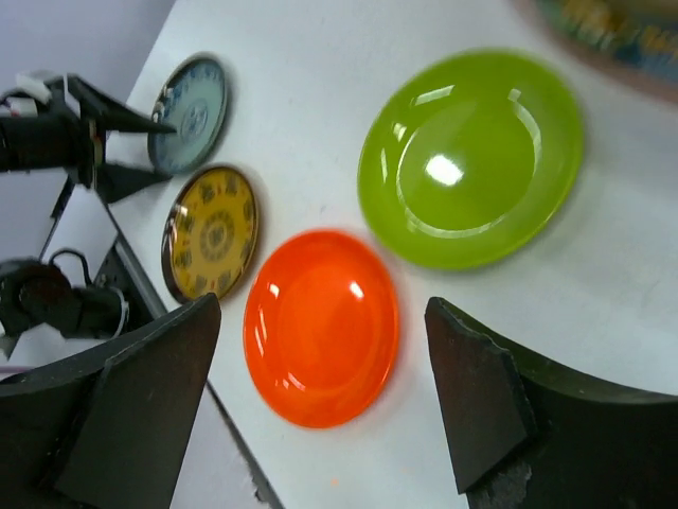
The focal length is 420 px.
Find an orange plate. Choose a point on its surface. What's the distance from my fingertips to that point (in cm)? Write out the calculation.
Where the fingertips would meet: pixel (321, 307), depth ~ 14.9 cm
Orange plate: pixel (321, 313), depth ~ 32.9 cm
Ahead = object depth - fingertip depth = 32.9 - 14.9 = 18.0 cm
Right of the fingertips ~ -0.8 cm
Down from the fingertips ~ 2.5 cm
Straight-line distance = sqrt(ahead**2 + right**2 + down**2) = sqrt(18.0**2 + (-0.8)**2 + 2.5**2) = 18.2 cm
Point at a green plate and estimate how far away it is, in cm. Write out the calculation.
Position in the image: (471, 156)
Edges: (397, 252), (542, 65)
Size in the image = sqrt((542 - 397)**2 + (252 - 65)**2) = 237 px
Actual size ~ 14.6 cm
Distance from the camera = focal length * actual size / size in the image = 420 * 14.6 / 237 = 25.9 cm
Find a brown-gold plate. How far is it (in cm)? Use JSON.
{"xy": [210, 233], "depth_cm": 43.6}
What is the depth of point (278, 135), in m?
0.407
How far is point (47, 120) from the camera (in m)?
0.410
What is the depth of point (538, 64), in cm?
25.3
